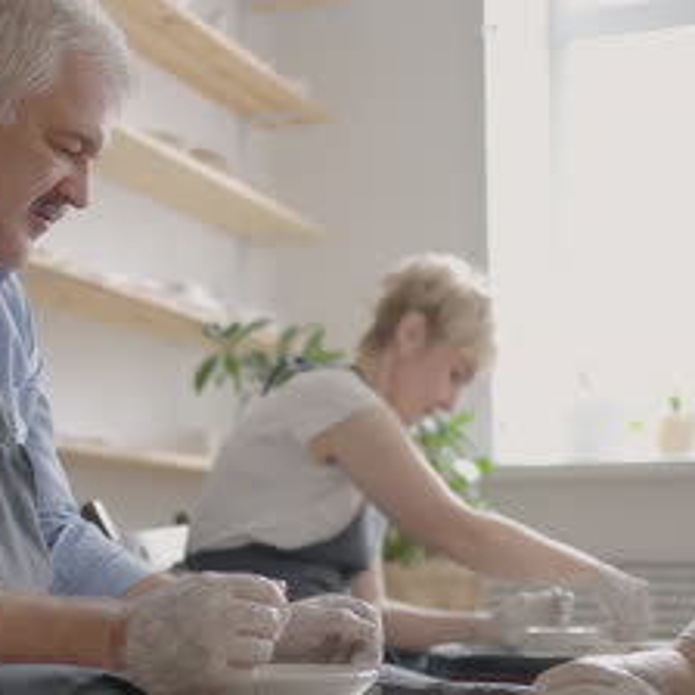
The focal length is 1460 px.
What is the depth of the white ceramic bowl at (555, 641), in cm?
181.0
